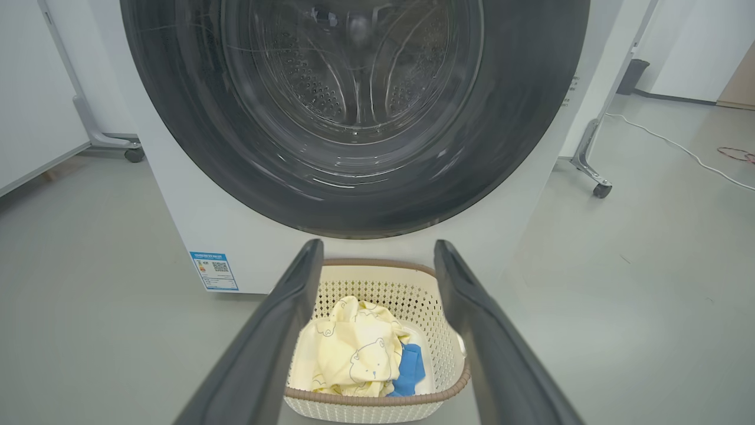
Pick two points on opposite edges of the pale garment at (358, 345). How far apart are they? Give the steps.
Actual span ≈ 14.1 cm
Endpoints: (315, 343), (402, 349)
Span in the image = √((402 - 315)² + (349 - 343)²) = 87 px
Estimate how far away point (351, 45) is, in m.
0.365
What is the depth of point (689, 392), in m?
0.486
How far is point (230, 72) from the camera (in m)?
0.343
